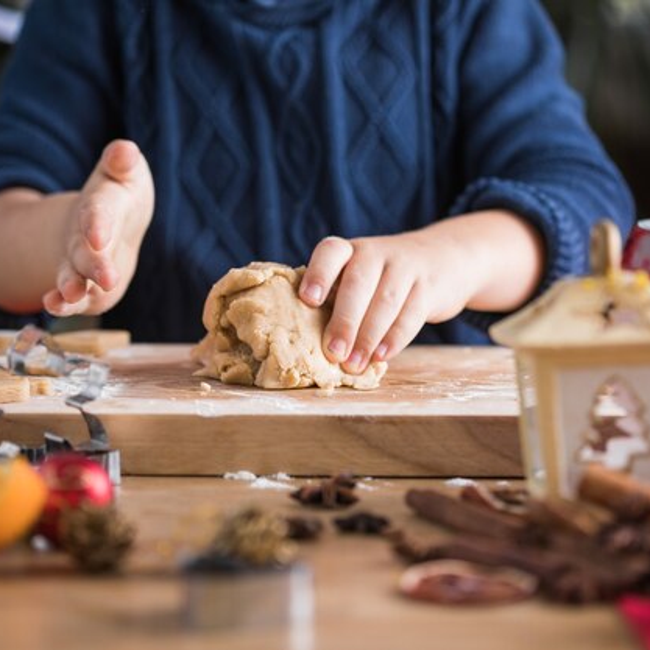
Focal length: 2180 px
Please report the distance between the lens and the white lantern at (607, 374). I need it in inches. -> about 32 in
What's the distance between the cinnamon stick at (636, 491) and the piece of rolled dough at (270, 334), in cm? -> about 32 cm
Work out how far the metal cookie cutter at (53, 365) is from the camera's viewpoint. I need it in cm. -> about 97 cm
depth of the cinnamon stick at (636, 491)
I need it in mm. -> about 793 mm
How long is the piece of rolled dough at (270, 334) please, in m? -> about 0.09 m
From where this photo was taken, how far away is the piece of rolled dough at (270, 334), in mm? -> about 1073 mm
